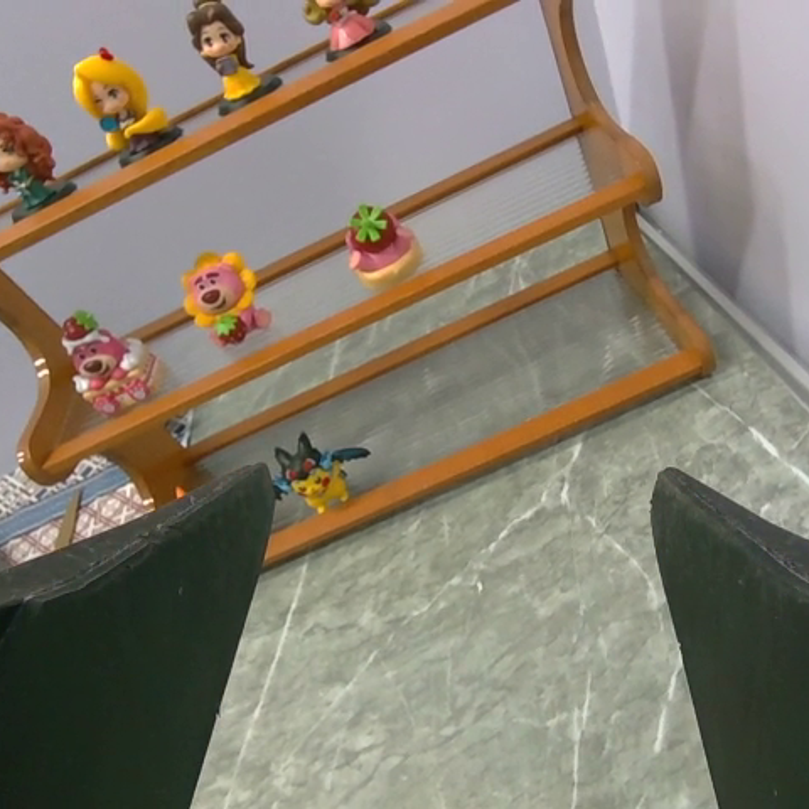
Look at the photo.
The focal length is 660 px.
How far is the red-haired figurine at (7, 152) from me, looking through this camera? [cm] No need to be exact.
41
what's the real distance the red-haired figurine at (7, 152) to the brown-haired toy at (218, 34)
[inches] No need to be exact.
6
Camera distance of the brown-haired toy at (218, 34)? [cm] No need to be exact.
40
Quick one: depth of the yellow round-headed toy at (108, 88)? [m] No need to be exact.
0.40
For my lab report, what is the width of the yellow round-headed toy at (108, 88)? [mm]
36
